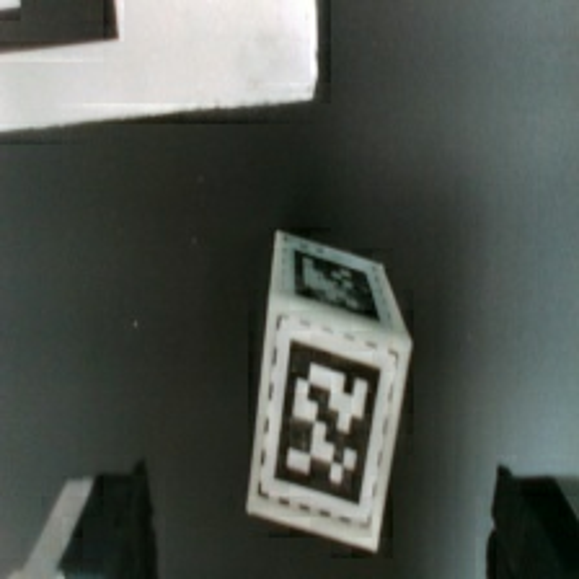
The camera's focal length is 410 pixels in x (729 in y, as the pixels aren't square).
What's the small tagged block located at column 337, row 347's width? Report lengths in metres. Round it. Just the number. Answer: 0.03
